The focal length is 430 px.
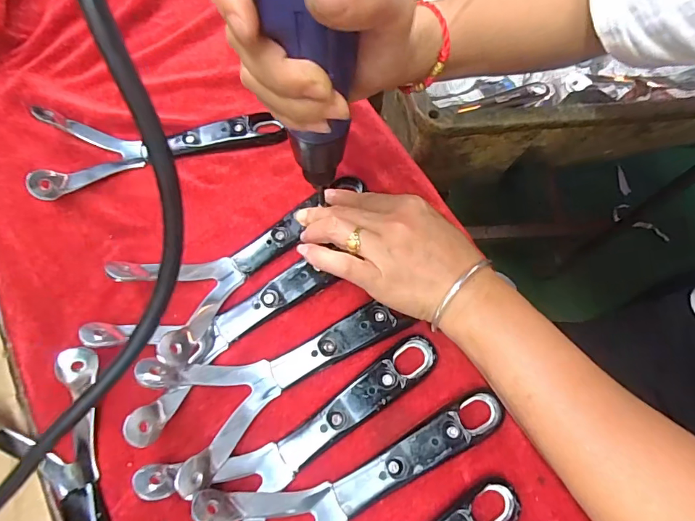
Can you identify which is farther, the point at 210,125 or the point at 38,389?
the point at 210,125

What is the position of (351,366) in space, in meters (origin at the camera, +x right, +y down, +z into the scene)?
(0.003, 0.075, 0.309)

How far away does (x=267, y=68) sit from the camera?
0.649 ft

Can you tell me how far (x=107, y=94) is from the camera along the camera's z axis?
390mm

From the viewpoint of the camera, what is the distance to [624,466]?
0.212m

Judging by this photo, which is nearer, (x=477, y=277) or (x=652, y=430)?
(x=652, y=430)

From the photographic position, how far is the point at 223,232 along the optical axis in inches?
13.59

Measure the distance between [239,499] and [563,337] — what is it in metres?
0.219

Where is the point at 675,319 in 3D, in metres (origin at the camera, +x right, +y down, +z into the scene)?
(0.316, 0.057, 0.419)

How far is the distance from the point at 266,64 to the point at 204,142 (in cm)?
18.9

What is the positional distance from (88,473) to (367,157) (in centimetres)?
30.8

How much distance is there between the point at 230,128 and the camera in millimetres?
368

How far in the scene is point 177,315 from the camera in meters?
0.317

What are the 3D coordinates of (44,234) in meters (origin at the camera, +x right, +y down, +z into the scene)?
(-0.234, -0.020, 0.335)

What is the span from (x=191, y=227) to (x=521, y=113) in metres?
0.284

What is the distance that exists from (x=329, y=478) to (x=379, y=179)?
0.234 metres

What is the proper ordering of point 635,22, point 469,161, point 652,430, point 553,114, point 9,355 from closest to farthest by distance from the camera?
1. point 652,430
2. point 635,22
3. point 9,355
4. point 553,114
5. point 469,161

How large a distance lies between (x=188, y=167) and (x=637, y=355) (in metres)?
0.440

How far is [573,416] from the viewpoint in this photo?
229mm

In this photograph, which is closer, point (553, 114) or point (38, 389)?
point (38, 389)

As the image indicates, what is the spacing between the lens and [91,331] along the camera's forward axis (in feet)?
0.933

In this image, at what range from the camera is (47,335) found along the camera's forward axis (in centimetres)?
30.0

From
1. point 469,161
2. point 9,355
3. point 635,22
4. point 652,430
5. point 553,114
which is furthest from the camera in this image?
point 469,161
